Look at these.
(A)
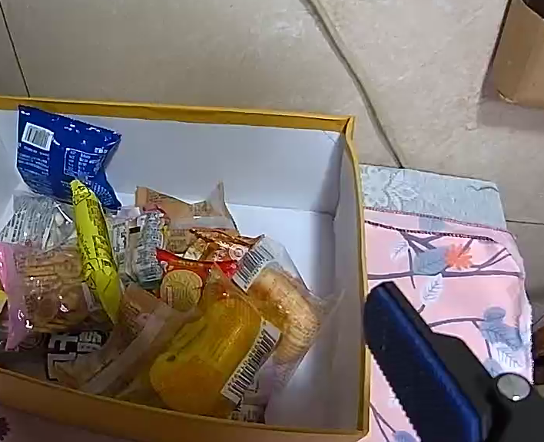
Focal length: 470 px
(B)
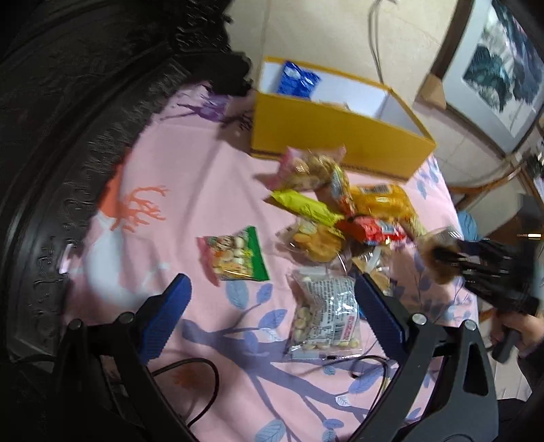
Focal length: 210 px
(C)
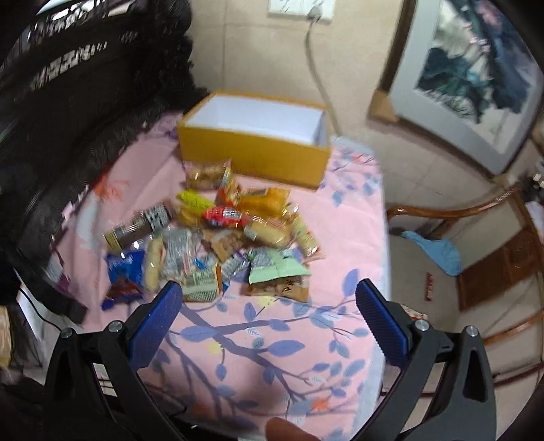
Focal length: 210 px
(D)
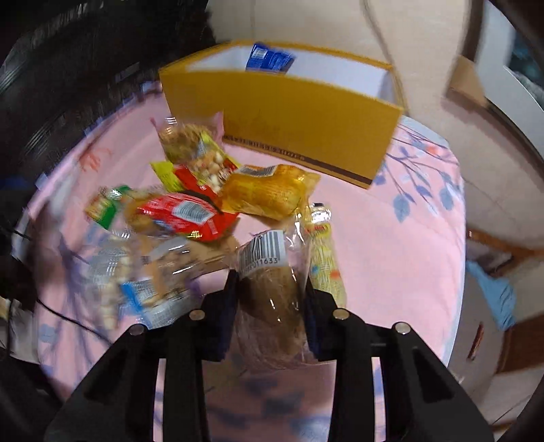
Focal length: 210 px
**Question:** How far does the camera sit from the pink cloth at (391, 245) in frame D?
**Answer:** 20.5 centimeters from the camera.

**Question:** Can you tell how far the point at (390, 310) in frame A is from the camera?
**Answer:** The point at (390, 310) in frame A sits about 11.0 centimeters away.

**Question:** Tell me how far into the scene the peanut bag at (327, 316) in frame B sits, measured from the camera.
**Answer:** The depth is 19.6 centimeters.

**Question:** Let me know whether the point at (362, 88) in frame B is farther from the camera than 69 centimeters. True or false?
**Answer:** False.

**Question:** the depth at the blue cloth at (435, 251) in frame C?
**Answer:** Roughly 68.7 centimeters.

